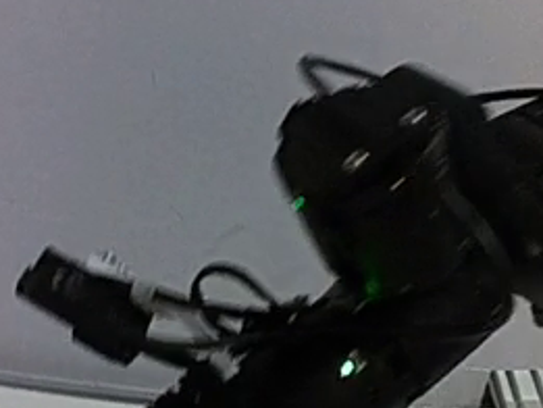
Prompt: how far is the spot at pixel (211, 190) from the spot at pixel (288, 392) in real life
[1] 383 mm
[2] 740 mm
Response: [1]

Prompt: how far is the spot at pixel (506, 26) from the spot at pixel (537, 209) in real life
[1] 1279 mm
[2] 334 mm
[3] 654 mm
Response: [2]

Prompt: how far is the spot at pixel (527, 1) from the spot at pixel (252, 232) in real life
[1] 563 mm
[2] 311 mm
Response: [2]

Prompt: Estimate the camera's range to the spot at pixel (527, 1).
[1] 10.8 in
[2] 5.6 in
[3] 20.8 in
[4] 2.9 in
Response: [3]

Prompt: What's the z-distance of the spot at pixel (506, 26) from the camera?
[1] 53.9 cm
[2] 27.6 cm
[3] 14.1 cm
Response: [1]

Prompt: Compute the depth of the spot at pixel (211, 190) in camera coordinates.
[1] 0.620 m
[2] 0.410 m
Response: [1]

